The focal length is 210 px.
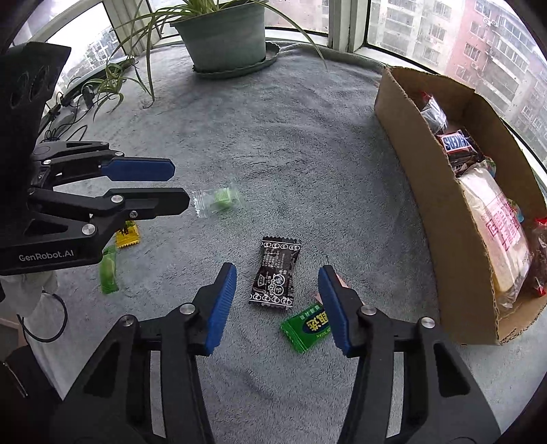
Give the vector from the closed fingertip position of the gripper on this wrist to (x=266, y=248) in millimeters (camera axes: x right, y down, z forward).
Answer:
(-7, -14, 18)

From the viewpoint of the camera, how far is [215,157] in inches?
7.62

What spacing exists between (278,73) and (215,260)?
269 mm

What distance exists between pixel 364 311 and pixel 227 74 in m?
0.323

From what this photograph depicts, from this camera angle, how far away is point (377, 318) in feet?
0.213

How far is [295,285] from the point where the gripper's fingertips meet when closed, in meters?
0.019

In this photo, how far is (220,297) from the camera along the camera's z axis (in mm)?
86

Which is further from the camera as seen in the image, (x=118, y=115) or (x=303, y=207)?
(x=118, y=115)

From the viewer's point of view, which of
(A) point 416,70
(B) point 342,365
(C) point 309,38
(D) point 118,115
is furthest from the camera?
(D) point 118,115

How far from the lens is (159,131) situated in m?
0.228

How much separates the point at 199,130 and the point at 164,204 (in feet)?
0.438

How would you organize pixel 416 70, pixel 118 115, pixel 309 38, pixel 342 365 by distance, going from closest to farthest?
pixel 342 365 < pixel 416 70 < pixel 309 38 < pixel 118 115

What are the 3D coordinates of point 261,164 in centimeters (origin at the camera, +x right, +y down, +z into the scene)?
(-1.2, -4.6, 18.2)

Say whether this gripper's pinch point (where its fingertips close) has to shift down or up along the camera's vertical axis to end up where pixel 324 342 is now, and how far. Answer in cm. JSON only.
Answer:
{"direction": "down", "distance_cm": 4.7}

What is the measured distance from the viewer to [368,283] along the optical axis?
0.435 feet

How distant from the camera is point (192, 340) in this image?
61 millimetres

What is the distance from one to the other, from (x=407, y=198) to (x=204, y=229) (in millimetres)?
172

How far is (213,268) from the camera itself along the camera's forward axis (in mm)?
148

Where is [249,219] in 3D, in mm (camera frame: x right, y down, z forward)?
(-20, 3, 162)

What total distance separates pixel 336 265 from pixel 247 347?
8.4cm

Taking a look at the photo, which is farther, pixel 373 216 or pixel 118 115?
pixel 118 115

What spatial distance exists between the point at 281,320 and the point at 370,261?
7.5 centimetres

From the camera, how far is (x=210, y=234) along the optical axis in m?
0.160

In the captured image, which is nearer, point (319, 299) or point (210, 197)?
point (319, 299)

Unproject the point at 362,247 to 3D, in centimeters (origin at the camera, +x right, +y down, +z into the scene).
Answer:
(6.4, 2.3, 14.4)

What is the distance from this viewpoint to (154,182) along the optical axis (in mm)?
191

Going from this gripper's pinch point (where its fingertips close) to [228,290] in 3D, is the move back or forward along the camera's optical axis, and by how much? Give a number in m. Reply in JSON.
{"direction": "back", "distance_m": 0.030}
